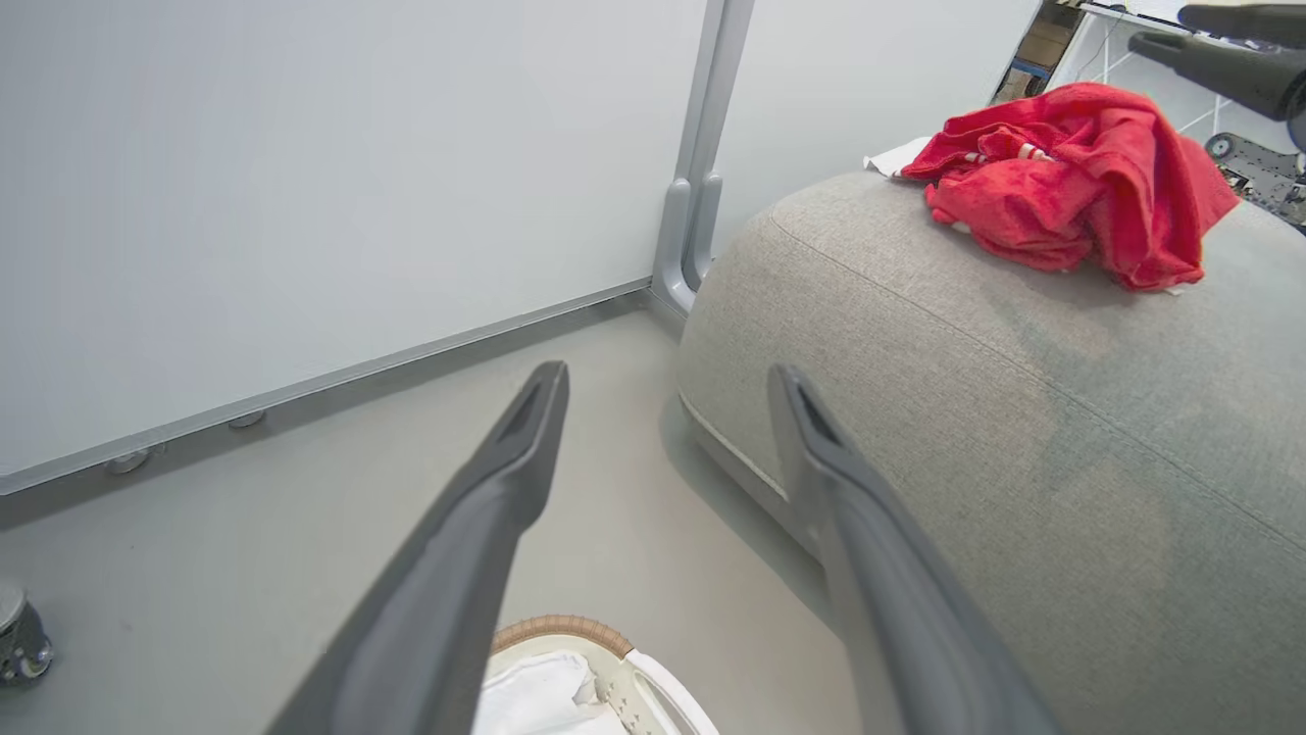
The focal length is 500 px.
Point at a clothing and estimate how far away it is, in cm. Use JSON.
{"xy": [1072, 174], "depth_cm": 33.4}
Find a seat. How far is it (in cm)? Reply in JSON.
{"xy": [970, 408], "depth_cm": 33.3}
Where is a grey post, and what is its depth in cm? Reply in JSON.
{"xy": [699, 205], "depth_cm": 76.8}
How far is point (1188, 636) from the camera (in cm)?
27.0
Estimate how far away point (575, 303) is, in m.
0.73
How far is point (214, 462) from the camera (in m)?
0.51
